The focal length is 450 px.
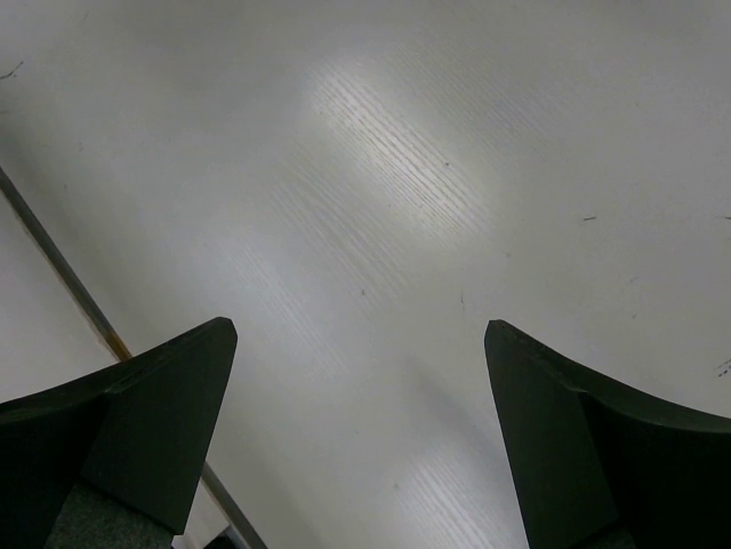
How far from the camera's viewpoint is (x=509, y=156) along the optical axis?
0.990 ft

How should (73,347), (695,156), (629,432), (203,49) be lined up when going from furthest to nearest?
(73,347) → (203,49) → (695,156) → (629,432)

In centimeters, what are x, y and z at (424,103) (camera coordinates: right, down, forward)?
(3.5, -12.0, 32.0)

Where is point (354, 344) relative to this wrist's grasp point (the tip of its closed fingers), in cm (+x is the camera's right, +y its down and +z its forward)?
(-1.0, 3.5, 18.1)

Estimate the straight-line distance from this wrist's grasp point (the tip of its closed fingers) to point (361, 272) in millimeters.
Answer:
182

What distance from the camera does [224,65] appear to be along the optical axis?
1.210 ft

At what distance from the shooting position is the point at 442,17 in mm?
317

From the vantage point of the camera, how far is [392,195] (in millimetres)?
325

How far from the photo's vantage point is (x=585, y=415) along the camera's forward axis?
0.259 feet

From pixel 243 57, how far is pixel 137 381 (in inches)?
13.45

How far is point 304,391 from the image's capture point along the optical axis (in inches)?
13.43

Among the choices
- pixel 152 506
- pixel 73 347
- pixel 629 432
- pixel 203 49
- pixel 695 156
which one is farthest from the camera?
pixel 73 347

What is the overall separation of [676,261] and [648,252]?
17 mm

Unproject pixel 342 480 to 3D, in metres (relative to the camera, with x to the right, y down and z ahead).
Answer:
(-0.025, 0.155, 0.331)

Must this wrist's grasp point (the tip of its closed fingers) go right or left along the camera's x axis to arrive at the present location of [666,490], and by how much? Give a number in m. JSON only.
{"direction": "right", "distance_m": 0.044}

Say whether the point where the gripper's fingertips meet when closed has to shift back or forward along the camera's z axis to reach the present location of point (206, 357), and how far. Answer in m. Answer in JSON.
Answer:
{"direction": "back", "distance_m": 0.023}

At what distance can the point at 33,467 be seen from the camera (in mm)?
64

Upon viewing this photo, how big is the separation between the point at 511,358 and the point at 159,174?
36.1 centimetres

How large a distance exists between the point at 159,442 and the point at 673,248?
0.293m

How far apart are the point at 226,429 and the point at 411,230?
218mm

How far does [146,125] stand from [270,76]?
125 mm

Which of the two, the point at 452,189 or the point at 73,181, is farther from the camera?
the point at 73,181

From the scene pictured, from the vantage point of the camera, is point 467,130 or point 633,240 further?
point 467,130

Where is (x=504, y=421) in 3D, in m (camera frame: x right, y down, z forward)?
(0.037, 0.043, 0.129)

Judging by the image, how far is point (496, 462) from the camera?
30.0 cm

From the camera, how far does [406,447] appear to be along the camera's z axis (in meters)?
0.318

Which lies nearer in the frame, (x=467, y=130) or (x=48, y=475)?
(x=48, y=475)
